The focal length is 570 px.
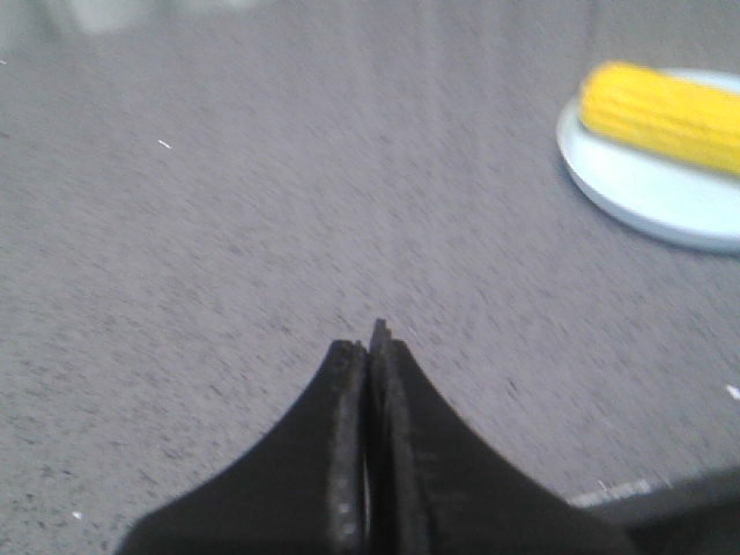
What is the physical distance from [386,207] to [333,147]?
9.3 cm

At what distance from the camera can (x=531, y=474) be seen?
0.827 ft

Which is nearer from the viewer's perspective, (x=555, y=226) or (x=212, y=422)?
(x=212, y=422)

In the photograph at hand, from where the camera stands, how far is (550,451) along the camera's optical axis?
259mm

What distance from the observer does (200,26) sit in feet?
2.205

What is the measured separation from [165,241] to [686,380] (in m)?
0.327

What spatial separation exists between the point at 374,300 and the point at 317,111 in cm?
23.3

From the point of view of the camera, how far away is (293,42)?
613 millimetres

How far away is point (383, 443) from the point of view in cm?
9.1

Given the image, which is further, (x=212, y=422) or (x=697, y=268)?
(x=697, y=268)

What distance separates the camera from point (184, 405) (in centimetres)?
29.7

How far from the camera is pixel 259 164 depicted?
0.454m

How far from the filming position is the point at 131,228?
16.20 inches

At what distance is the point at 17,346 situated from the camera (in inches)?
13.38

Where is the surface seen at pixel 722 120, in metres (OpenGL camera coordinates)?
(0.218, 0.081, -0.354)

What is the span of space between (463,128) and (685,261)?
198 mm

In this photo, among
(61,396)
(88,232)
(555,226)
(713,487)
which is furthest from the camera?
(88,232)

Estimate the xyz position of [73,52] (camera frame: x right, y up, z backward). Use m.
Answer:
(-0.342, 0.229, -0.658)

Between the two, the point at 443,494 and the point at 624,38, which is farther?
the point at 624,38

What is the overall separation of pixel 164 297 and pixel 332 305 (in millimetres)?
108

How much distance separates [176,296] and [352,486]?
0.312 meters

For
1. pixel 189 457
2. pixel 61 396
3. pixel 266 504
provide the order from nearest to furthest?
pixel 266 504, pixel 189 457, pixel 61 396

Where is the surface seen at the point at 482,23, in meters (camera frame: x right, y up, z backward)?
(0.116, 0.237, -0.593)
